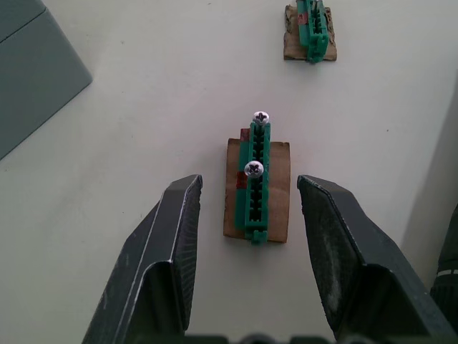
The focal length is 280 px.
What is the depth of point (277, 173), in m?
0.119
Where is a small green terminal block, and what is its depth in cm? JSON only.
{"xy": [313, 37], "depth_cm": 14.1}
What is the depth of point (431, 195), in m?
0.121
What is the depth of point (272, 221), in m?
0.113
